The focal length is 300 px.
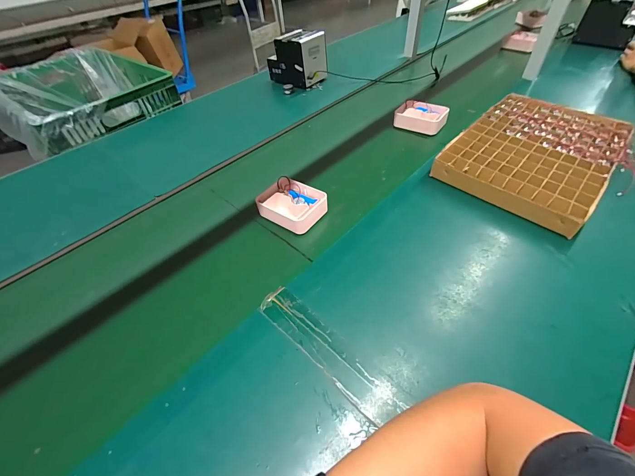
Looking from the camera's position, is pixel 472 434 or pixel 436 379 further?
pixel 436 379

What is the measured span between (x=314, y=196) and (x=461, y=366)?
1.330 feet

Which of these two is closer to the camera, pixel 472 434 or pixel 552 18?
pixel 472 434

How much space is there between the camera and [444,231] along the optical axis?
57.4cm

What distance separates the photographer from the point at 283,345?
0.43m

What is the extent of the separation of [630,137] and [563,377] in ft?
1.95

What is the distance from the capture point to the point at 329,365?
0.41 m

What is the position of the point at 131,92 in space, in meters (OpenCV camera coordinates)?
(-0.622, -0.485, 0.996)

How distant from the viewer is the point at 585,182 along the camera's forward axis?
22.37 inches

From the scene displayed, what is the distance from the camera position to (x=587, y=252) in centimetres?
51.7

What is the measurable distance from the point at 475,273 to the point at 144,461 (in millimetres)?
535

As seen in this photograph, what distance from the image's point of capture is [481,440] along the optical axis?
286 mm

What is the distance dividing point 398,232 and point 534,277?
232mm

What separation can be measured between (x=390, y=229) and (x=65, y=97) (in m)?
1.57

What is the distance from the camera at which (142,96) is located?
101.2 centimetres

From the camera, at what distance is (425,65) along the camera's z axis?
3.819ft

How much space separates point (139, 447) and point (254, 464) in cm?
14.0

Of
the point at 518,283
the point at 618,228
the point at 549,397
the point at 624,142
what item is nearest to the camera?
the point at 549,397

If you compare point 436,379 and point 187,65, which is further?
point 187,65

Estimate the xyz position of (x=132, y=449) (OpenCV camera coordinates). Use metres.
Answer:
(-0.222, 0.253, 0.357)

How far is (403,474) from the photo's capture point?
0.28 meters

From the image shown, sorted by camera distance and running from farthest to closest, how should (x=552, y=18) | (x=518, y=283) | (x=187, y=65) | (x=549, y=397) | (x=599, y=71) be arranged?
(x=187, y=65)
(x=599, y=71)
(x=552, y=18)
(x=518, y=283)
(x=549, y=397)

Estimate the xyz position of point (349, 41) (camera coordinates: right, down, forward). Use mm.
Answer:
(139, -853, 1297)
